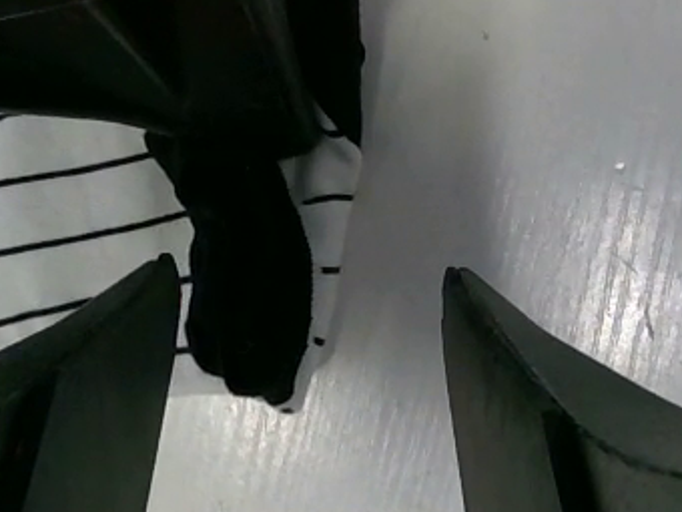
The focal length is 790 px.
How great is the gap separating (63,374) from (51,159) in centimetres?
11.8

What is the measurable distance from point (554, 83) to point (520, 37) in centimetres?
1.3

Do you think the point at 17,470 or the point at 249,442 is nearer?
the point at 17,470

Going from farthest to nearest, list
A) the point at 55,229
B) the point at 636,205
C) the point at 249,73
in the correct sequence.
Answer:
the point at 55,229 > the point at 636,205 > the point at 249,73

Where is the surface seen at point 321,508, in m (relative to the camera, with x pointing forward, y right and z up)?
(0.204, -0.005, -0.063)

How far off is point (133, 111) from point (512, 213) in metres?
0.088

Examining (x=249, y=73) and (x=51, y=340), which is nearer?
(x=51, y=340)

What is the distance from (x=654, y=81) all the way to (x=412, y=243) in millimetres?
66

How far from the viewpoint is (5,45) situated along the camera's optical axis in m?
0.129

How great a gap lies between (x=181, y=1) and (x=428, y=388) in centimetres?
11.2

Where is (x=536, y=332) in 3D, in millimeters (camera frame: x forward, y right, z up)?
(109, 27, -10)

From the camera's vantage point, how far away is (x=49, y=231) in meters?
0.199

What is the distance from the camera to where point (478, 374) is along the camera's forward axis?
11.5 centimetres

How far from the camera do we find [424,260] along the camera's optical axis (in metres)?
0.188

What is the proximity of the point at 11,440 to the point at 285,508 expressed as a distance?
137 millimetres

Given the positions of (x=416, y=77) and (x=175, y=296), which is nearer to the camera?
(x=175, y=296)

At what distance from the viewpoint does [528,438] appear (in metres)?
0.085

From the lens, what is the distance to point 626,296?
183 millimetres

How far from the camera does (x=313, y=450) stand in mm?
201

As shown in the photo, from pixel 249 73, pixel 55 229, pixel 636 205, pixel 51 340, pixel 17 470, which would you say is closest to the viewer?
pixel 17 470

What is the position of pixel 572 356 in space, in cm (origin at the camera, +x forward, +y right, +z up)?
(10.1, 2.9, -1.3)

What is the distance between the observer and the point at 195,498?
0.683 ft

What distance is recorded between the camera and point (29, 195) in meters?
0.199
